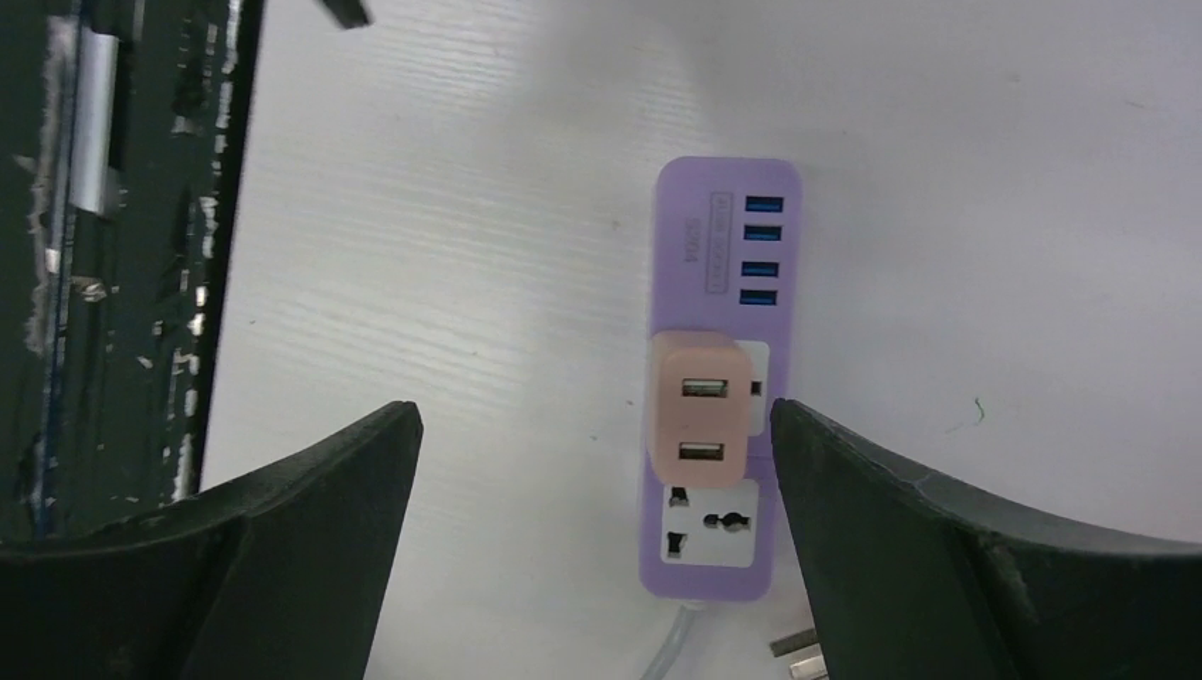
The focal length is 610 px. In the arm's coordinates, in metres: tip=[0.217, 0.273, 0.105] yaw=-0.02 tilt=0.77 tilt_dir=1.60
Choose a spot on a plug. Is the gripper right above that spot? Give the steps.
Plug: at (699, 404)
Spot straight below the gripper: (603, 357)
Error right in the image: about 0.029 m
Error up in the image: about -0.002 m
Image right, in the arm's axes = (cos(yaw), sin(yaw)) = (cos(-0.02), sin(-0.02)) = (1.000, -0.020)
Image up, in the arm's axes = (-sin(yaw), cos(yaw)) = (0.020, 1.000)
Move = error right * image right + error up * image up = 0.029 * (1.000, -0.020) + (-0.002) * (0.020, 1.000) = (0.029, -0.003) m
Goal = tip + move = (0.217, 0.273) + (0.029, -0.003) = (0.246, 0.270) m
Length of the move = sqrt(0.029^2 + (-0.003)^2) = 0.029 m
Lined up (within 0.02 m)? 0.029 >= 0.02, so no
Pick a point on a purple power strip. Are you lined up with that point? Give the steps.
Purple power strip: at (719, 194)
Spot straight below the gripper: (603, 357)
Error right in the image: about 0.040 m
Error up in the image: about 0.059 m
Image right, in the arm's axes = (cos(yaw), sin(yaw)) = (cos(-0.02), sin(-0.02)) = (1.000, -0.020)
Image up, in the arm's axes = (-sin(yaw), cos(yaw)) = (0.020, 1.000)
Move = error right * image right + error up * image up = 0.040 * (1.000, -0.020) + 0.059 * (0.020, 1.000) = (0.041, 0.058) m
Goal = tip + move = (0.217, 0.273) + (0.041, 0.058) = (0.258, 0.331) m
Length of the move = sqrt(0.041^2 + 0.058^2) = 0.071 m
Lined up (within 0.02 m)? 0.071 >= 0.02, so no
